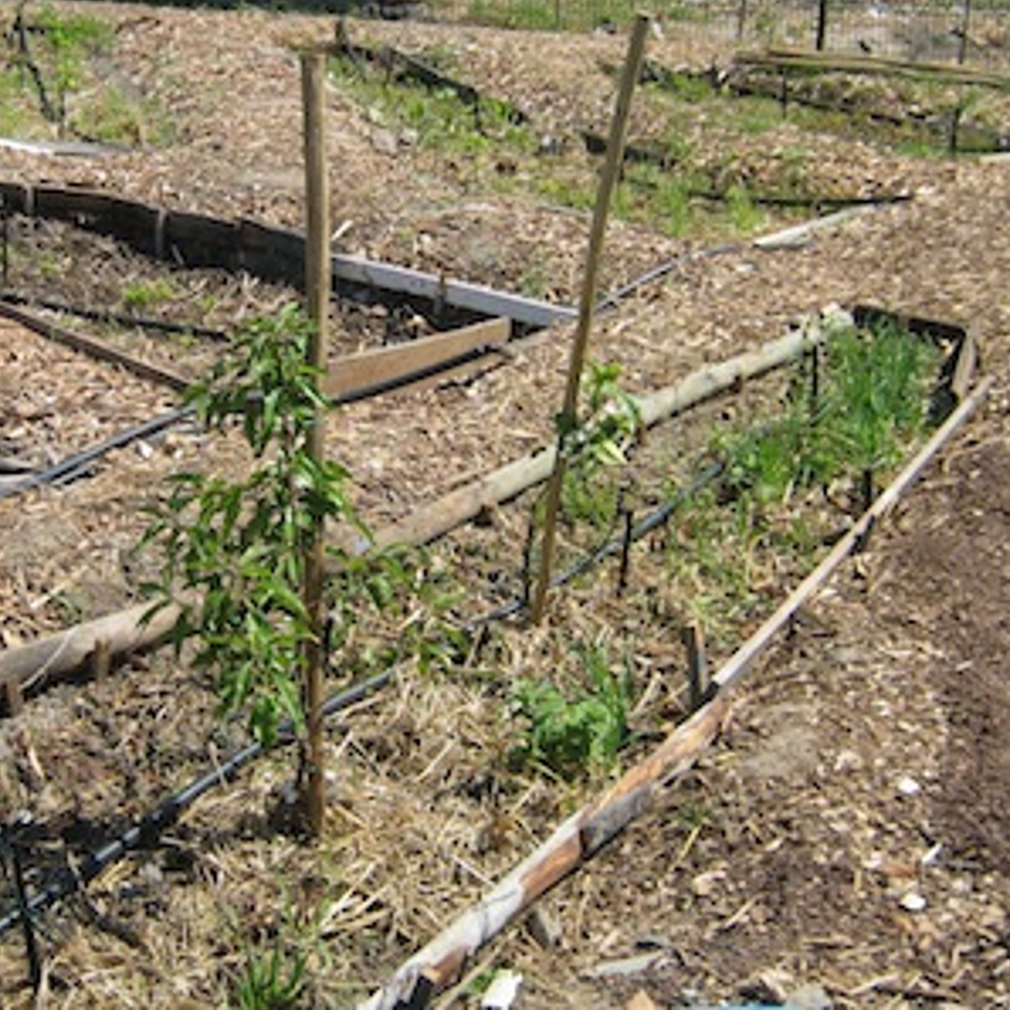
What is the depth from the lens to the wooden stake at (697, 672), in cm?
562.1
